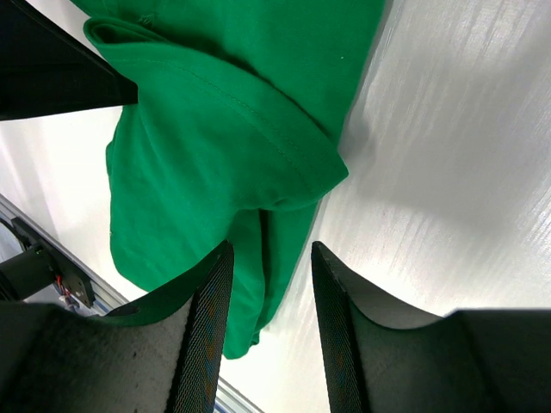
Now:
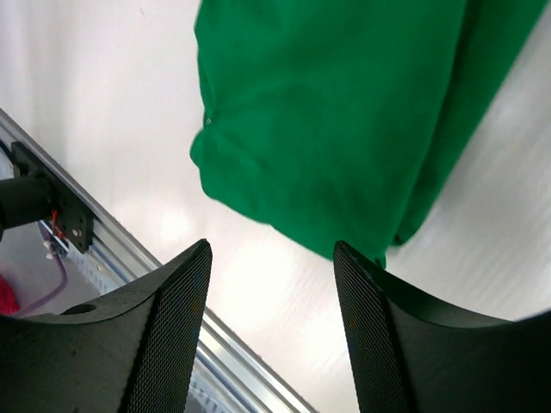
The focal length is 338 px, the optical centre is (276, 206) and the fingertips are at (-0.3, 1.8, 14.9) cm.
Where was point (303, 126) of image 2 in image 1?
[177, 243]
